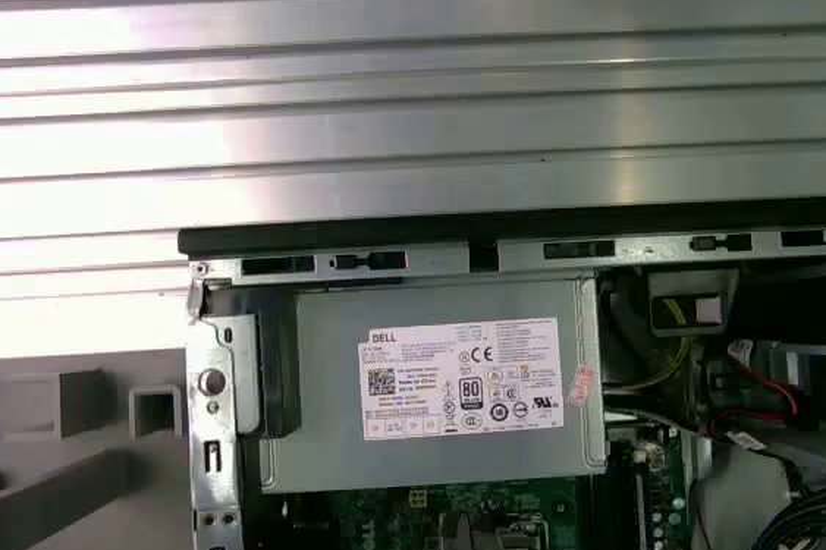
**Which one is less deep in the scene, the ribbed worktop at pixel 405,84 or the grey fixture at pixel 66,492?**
The grey fixture.

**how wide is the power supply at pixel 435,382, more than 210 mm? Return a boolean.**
False

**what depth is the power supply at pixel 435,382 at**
22.4 cm.

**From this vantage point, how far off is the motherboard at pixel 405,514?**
36.2 cm.

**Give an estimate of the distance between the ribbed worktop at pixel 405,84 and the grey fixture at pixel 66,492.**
31.4 cm.

